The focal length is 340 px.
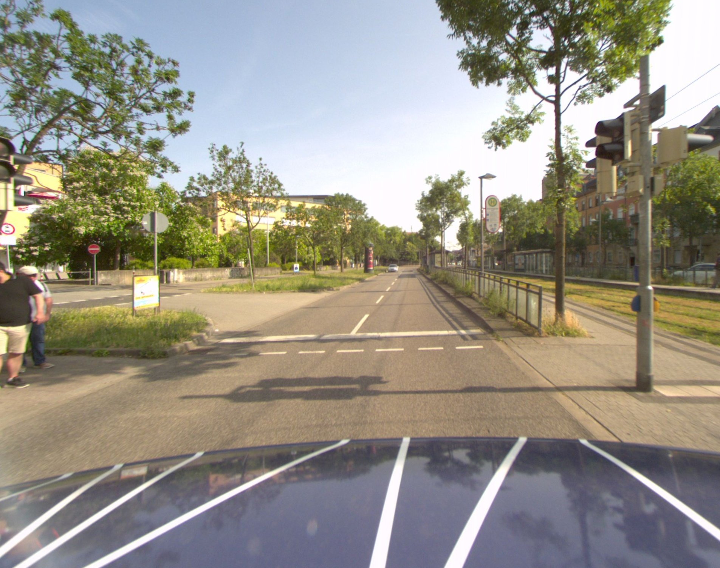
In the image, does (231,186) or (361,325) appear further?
(231,186)

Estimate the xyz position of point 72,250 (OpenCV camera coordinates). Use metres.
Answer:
(-17.73, -2.21, 24.31)

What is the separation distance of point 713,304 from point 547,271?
23971mm

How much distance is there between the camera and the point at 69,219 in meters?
9.98

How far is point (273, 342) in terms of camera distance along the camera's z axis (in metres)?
8.25

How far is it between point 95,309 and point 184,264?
1947 centimetres

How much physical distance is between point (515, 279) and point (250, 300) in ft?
78.3

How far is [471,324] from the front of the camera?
8885 mm

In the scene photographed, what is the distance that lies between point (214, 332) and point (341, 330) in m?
3.34

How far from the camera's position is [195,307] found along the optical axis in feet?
45.6

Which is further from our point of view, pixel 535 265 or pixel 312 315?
pixel 535 265

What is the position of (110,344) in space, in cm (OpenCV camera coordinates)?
(-485, 118, 767)

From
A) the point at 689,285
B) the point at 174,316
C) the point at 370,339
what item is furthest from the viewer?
the point at 689,285

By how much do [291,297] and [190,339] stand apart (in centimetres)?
994

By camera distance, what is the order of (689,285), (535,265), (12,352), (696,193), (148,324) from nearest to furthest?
(12,352) < (148,324) < (696,193) < (689,285) < (535,265)

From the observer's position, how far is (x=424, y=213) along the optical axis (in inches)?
1283

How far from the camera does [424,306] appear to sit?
12.8 meters

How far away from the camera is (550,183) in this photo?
6.51 meters

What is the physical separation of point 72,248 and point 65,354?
21371mm

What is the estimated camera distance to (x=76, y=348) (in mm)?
7570

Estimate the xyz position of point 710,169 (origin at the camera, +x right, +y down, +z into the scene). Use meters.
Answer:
(16.59, -5.38, 13.86)

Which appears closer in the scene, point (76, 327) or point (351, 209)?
point (76, 327)

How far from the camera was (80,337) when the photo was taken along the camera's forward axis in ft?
26.8
